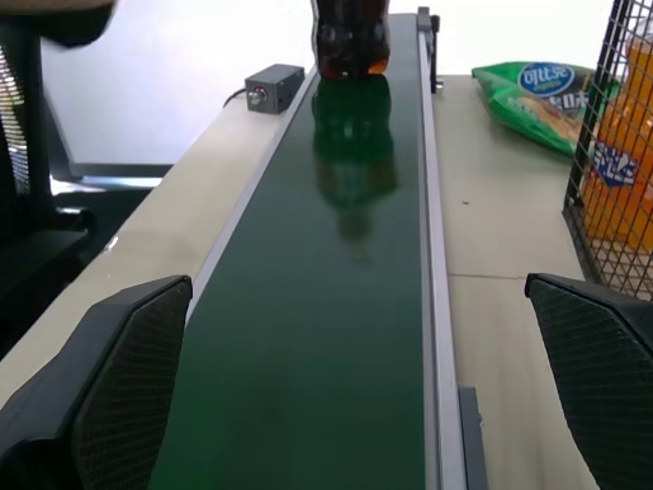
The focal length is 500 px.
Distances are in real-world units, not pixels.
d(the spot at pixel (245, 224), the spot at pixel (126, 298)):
0.143 metres
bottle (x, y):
(349, 4)
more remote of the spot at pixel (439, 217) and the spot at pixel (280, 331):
The spot at pixel (439, 217)
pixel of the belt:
(327, 316)
